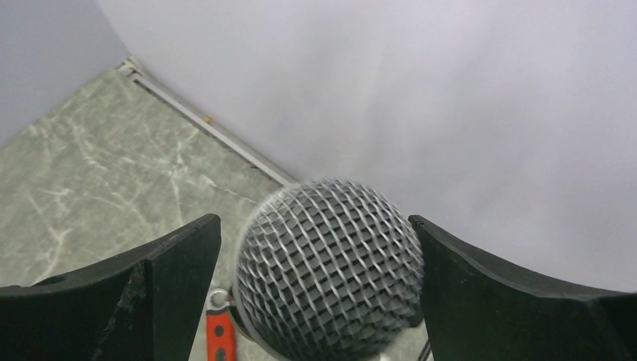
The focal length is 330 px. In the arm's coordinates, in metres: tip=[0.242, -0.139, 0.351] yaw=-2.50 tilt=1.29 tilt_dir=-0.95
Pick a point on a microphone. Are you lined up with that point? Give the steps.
Microphone: pixel (330, 265)
Where the gripper would land, going straight down: (311, 219)
Gap right in the image ≈ 0.007 m
Gap up in the image ≈ -0.026 m
Image right, in the arm's axes = (cos(yaw), sin(yaw)) = (cos(-2.50), sin(-2.50)) = (-0.801, -0.598)
Image up, in the arm's axes = (-sin(yaw), cos(yaw)) = (0.598, -0.801)
Move = gap right * image right + gap up * image up = 0.007 * (-0.801, -0.598) + (-0.026) * (0.598, -0.801) = (-0.021, 0.017) m
Target = tip + move = (0.242, -0.139) + (-0.021, 0.017) = (0.221, -0.122) m
Length of the move = sqrt((-0.021)^2 + 0.017^2) = 0.027 m
Lined up (within 0.02 m)? 0.027 >= 0.02, so no
